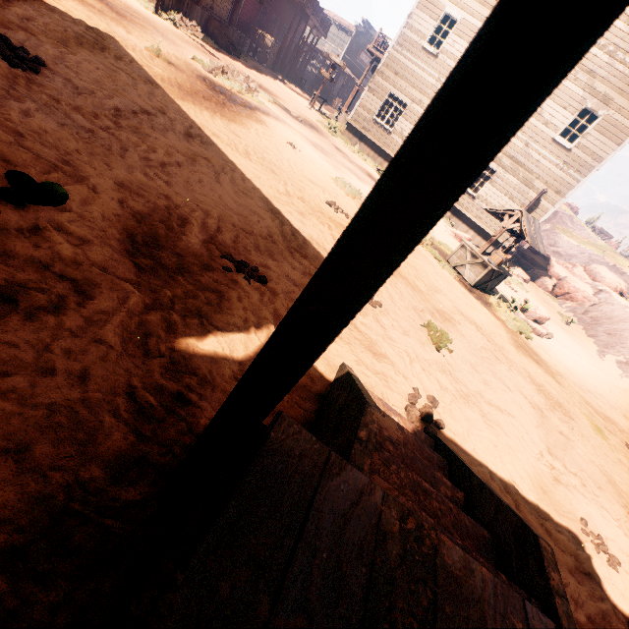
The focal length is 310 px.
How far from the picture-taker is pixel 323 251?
509 cm

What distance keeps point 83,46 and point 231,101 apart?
4146 millimetres

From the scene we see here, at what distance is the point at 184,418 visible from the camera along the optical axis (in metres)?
1.76

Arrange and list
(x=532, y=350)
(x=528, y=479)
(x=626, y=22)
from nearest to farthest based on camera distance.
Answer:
(x=528, y=479)
(x=532, y=350)
(x=626, y=22)

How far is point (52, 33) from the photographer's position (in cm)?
530

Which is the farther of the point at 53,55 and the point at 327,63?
the point at 327,63

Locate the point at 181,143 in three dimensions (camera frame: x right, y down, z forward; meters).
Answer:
(-2.12, -2.71, 5.00)

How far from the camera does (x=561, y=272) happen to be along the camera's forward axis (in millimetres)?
22172

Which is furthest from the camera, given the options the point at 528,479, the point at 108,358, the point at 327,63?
the point at 327,63

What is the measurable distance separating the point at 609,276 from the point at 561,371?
1985 centimetres

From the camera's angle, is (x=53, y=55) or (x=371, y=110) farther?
(x=371, y=110)

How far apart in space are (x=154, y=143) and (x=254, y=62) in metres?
24.3

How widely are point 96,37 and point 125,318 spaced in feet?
26.2

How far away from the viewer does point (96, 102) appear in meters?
4.42

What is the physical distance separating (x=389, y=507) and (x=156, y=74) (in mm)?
9205

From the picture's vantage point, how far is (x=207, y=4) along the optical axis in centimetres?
1931

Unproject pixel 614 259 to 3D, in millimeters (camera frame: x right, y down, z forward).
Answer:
(41469, -7534, 43438)

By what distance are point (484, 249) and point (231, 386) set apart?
944 cm

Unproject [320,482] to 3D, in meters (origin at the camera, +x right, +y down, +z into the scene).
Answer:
(0.02, 0.60, 1.12)

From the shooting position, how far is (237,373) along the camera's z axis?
2.29 meters

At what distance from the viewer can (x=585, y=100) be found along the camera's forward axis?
46.1ft

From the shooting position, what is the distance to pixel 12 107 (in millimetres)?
2887
